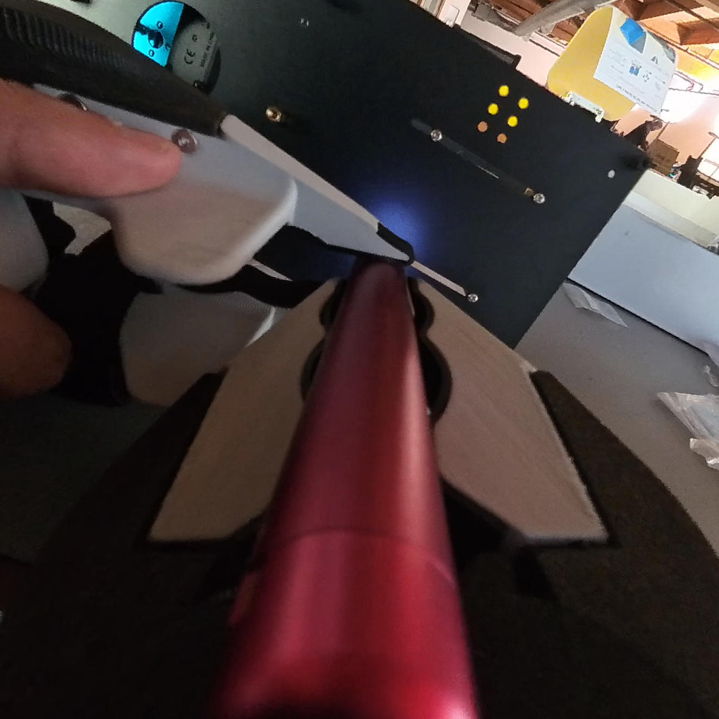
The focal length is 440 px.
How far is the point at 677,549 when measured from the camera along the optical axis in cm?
6.1

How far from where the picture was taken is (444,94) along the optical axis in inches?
7.02

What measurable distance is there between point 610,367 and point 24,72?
0.35m

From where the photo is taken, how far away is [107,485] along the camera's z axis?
0.246 feet

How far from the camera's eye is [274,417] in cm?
8.5

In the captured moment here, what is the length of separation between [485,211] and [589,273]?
0.29 m

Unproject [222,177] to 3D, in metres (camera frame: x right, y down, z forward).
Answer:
(-0.035, -0.048, 0.112)

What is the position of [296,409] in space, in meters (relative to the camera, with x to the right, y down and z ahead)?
(-0.012, 0.009, 0.086)

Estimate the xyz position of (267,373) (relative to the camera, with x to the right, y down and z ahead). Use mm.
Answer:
(-19, 3, 96)

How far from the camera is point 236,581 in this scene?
6.6 cm

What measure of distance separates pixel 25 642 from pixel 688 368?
462 millimetres

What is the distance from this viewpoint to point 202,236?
0.10 meters

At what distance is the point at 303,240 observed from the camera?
0.544 ft

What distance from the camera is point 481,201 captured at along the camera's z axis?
0.642 ft

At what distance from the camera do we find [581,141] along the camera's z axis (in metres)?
0.18
